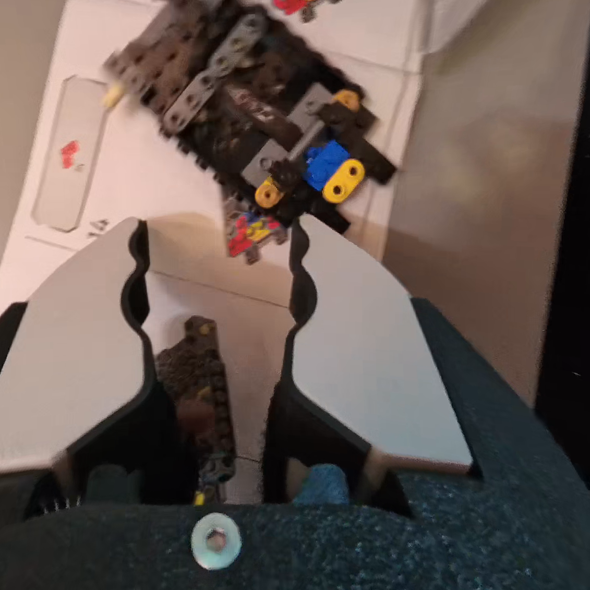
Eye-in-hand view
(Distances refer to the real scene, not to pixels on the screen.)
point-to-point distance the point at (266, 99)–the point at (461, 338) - 98 mm
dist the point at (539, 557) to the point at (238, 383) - 100 mm
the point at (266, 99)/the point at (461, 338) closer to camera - the point at (461, 338)
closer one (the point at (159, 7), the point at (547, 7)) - the point at (159, 7)
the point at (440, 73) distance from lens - 161 mm
